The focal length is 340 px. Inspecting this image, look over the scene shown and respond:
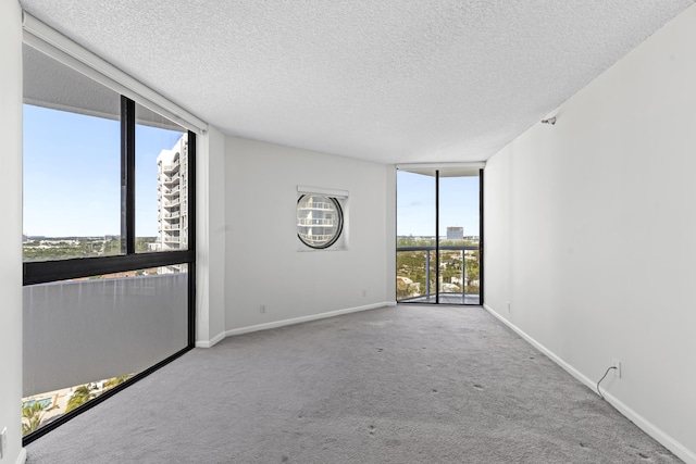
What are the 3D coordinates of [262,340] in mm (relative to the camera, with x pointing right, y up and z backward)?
(-931, -1186, -3744)

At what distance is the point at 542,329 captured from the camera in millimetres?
3357

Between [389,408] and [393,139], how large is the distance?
9.65 ft

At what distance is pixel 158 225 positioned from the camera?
120 inches

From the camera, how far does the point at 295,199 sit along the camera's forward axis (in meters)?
4.57

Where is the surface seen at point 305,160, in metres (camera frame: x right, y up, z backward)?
(-0.58, 0.97, -4.66)

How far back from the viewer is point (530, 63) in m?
2.28

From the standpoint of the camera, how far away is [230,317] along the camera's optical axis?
3.98m

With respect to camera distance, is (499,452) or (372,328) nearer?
(499,452)

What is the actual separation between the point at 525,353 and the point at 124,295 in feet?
11.7

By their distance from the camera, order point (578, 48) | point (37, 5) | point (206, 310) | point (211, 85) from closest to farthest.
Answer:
point (37, 5), point (578, 48), point (211, 85), point (206, 310)

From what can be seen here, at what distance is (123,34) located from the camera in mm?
1959

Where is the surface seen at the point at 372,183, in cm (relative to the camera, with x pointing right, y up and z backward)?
(38, 77, -538)

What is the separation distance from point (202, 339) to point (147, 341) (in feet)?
2.29

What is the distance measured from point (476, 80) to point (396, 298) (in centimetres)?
385

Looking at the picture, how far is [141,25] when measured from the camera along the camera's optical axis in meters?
1.88

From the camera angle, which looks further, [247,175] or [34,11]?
[247,175]

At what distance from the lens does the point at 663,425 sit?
6.15 feet

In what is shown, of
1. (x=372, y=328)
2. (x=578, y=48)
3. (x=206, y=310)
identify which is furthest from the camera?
(x=372, y=328)

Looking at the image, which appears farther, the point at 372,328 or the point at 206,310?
the point at 372,328

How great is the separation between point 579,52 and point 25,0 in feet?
10.0

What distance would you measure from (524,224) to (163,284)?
3.75 meters

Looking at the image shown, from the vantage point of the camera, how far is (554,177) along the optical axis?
3.13 metres
